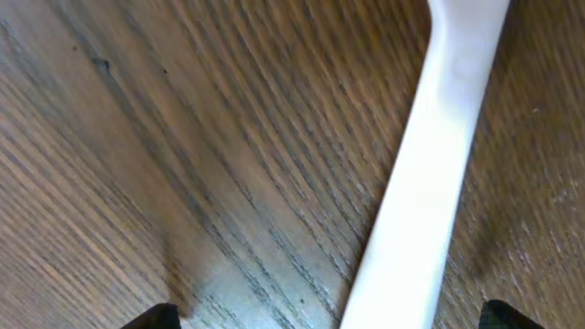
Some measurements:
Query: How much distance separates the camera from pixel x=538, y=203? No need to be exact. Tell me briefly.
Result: Roughly 92 millimetres from the viewpoint.
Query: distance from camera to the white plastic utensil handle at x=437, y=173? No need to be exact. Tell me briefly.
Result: It's roughly 89 millimetres from the lens.
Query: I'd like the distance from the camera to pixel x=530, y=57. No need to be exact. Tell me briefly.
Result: Looks like 81 millimetres.
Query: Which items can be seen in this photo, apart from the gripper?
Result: A long, pale utensil-like object on a wooden surface.
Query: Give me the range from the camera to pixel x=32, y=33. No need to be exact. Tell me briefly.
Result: The depth is 82 millimetres.
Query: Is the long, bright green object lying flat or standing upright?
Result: It is lying flat, but it is white rather than green.
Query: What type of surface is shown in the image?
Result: A brown surface with wood grain.
